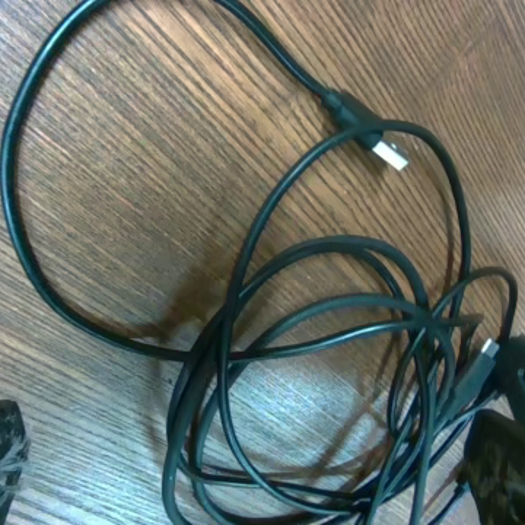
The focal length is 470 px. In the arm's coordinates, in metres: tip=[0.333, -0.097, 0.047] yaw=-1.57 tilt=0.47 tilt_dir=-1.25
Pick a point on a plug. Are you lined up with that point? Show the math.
Plug: pixel (349, 114)
Where the gripper would land: (163, 315)
Offset right in the image: about 0.060 m
Offset up in the image: about 0.060 m
Image right, in the arm's axes = (cos(yaw), sin(yaw)) = (cos(-1.57), sin(-1.57)) = (0.001, -1.000)
Image up, in the arm's axes = (-sin(yaw), cos(yaw)) = (1.000, 0.001)
Move = offset right * image right + offset up * image up = 0.060 * (0.001, -1.000) + 0.060 * (1.000, 0.001) = (0.060, -0.060) m
New position = tip + move = (0.333, -0.097) + (0.060, -0.060) = (0.393, -0.157) m
Distance to move = sqrt(0.060^2 + (-0.060)^2) = 0.085 m
Lined up (within 0.02 m)? 0.085 >= 0.02, so no
